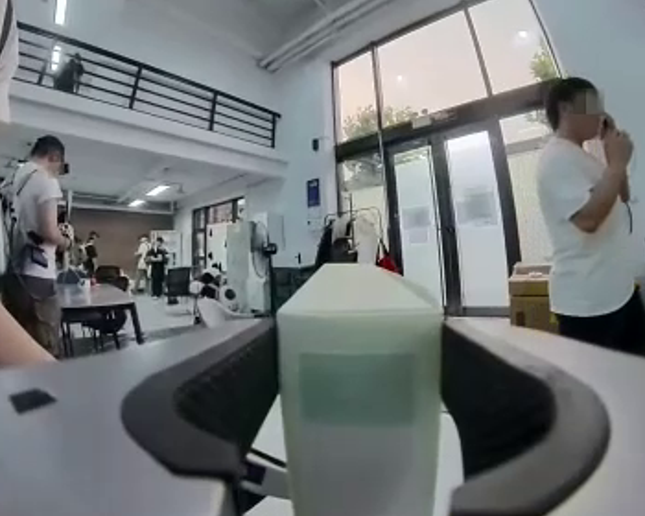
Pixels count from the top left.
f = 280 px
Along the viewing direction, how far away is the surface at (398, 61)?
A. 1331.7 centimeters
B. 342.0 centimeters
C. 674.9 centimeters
B.
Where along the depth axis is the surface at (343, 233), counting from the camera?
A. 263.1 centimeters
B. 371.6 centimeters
B.
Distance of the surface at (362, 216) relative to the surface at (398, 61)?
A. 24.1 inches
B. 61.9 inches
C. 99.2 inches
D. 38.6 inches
C.
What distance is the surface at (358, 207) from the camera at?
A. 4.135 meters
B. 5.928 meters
A.
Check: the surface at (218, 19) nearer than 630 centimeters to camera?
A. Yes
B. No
A.
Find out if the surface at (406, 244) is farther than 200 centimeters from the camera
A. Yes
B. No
A.
